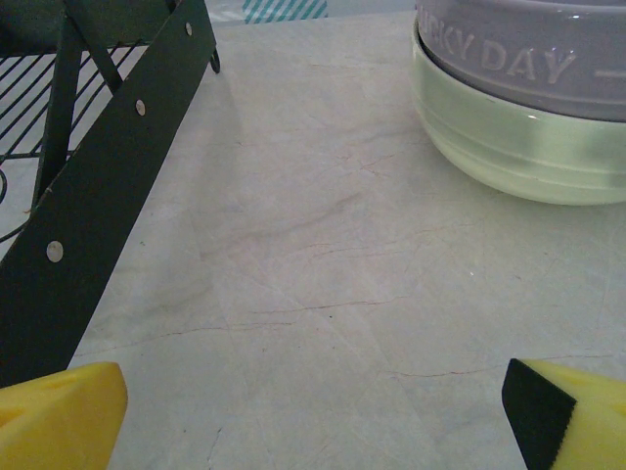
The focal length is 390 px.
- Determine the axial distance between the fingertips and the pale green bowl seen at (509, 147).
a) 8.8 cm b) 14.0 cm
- a
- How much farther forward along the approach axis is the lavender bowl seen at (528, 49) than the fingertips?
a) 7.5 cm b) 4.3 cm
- a
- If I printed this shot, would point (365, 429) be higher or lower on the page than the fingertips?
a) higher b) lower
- b
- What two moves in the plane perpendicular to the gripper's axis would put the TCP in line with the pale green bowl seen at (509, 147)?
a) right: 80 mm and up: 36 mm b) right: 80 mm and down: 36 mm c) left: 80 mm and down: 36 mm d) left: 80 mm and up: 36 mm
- a
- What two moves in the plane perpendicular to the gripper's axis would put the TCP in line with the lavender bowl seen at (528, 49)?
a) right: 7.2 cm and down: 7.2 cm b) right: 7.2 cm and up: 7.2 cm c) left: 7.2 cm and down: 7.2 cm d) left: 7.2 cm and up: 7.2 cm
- b
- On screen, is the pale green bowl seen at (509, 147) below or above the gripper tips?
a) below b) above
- b
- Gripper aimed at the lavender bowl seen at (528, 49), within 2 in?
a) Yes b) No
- b
